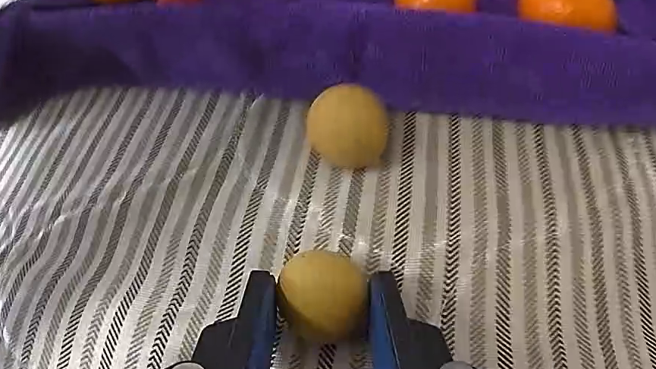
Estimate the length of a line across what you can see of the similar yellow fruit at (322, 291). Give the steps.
True size ≈ 2.3 cm
Edge pixels: (322, 250), (322, 342)
Apparent size = 342 - 250 = 92 px
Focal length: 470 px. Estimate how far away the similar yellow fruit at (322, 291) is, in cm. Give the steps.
Depth = focal length · true size / apparent size = 470 · 2.3 / 92 = 11.8 cm
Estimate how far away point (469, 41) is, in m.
0.142
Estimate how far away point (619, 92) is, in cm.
13.6
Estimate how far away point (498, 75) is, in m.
0.147
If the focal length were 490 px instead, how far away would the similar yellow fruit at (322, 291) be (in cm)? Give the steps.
Depth = focal length · true size / apparent size = 490 · 2.3 / 92 = 12.2 cm
